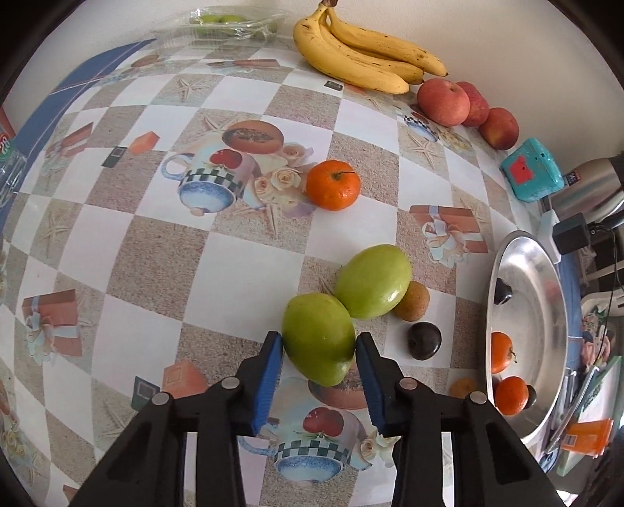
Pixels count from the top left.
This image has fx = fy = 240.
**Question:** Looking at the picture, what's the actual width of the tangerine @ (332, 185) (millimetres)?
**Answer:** About 35 mm across.

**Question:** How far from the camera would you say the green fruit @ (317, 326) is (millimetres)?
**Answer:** Depth: 113 mm.

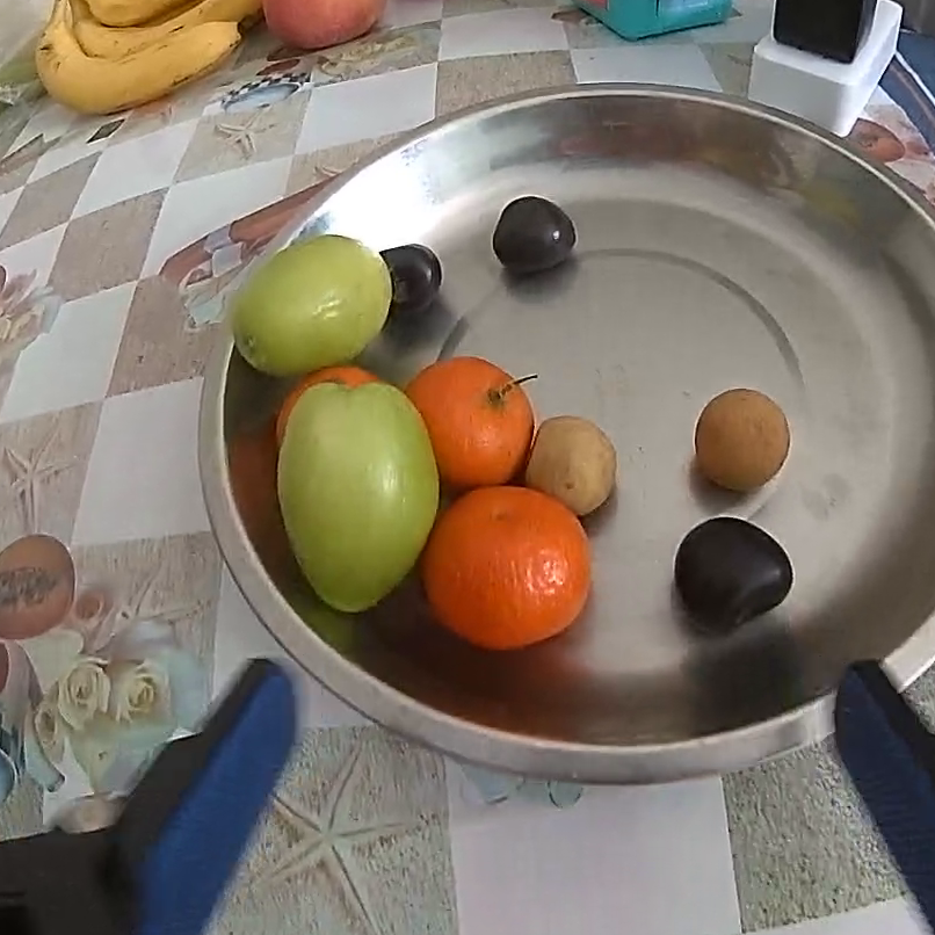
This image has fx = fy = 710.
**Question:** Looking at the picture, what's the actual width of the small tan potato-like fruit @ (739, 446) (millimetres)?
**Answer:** About 25 mm across.

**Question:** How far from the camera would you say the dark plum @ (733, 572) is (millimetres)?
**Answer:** Depth: 159 mm.

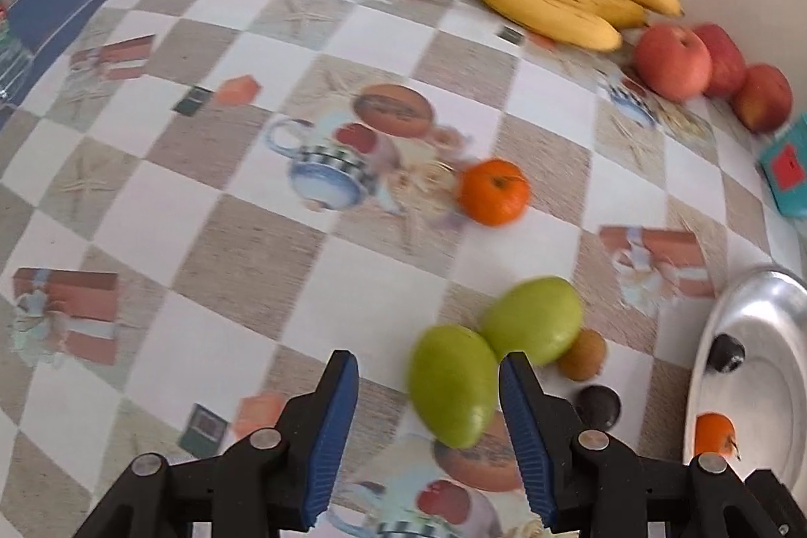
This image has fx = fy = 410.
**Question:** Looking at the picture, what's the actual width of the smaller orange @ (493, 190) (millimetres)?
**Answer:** About 37 mm across.

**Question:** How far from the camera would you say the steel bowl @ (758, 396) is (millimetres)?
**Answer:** Depth: 211 mm.

